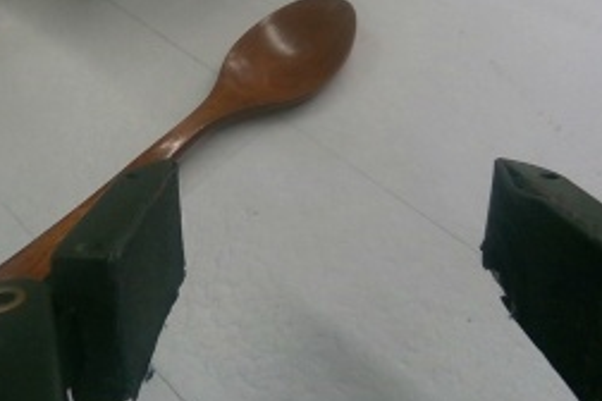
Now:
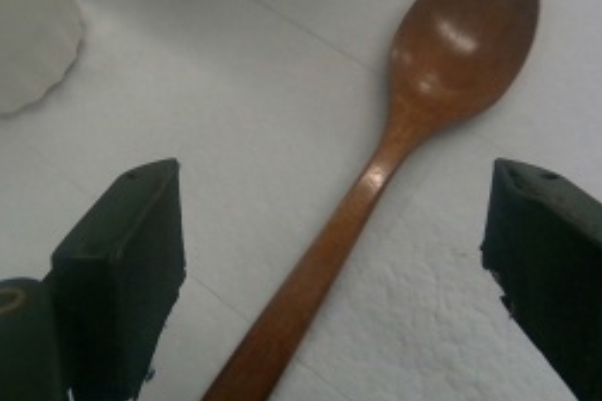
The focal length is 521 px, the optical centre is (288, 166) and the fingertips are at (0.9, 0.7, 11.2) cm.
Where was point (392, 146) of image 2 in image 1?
[204, 115]
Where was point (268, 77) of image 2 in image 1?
[127, 69]
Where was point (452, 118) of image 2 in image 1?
[265, 103]
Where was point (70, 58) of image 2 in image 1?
out of view
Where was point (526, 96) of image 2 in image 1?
[343, 104]
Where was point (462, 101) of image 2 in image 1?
[277, 92]
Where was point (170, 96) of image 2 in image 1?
[41, 73]
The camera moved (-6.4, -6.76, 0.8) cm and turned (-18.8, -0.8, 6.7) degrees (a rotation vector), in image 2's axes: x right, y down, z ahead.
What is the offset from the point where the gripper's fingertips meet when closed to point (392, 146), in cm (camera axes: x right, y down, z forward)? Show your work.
In image 1: (204, 115)
Lens distortion: small
With the camera's turn undone = (204, 115) rotated by (18.8, 0.8, -6.7) degrees = (188, -58)
Shift in x = 188 − 392 = -204 px
Pixels from centre = 188 − 288 = -100 px
Depth = (focal length × move right − pixels from centre × move ahead) / shift = (521 × (-6.4) − (-100) × 0.8) / (-204) = (-3334.4 − (-80)) / (-204) = -3254.4 / (-204) = 16.0 cm
Right of the camera = (x − centre x) × depth / focal length = (392 − 288) × 16.0 / 521 = 3.2 cm
Down from the camera = (y − centre y) × depth / focal length = (146 − 166) × 16.0 / 521 = -0.6 cm
Offset = (right, down, depth) − fingertips = (3.2, -0.6, 16.0) − (0.9, 0.7, 11.2) = (2.3, -1.3, 4.8) cm
Between the fingers? no
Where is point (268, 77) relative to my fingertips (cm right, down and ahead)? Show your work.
In image 1: (127, 69)
Lens distortion: small
With the camera's turn undone = (127, 69) rotated by (18.8, 0.8, -6.7) degrees = (94, -103)
Shift in y = -103 − 77 = -180 px
Pixels from centre = -103 − 166 = -269 px
Depth = (focal length × move down − pixels from centre × move ahead) / shift = (521 × (-6.76) − (-269) × 0.8) / (-180) = (-3521.96 − (-215.2)) / (-180) = -3306.76 / (-180) = 18.4 cm
Right of the camera = (x − centre x) × depth / focal length = (268 − 288) × 18.4 / 521 = -0.7 cm
Down from the camera = (y − centre y) × depth / focal length = (77 − 166) × 18.4 / 521 = -3.1 cm
Offset = (right, down, depth) − fingertips = (-0.7, -3.1, 18.4) − (0.9, 0.7, 11.2) = (-1.6, -3.8, 7.2) cm
Between the fingers? no
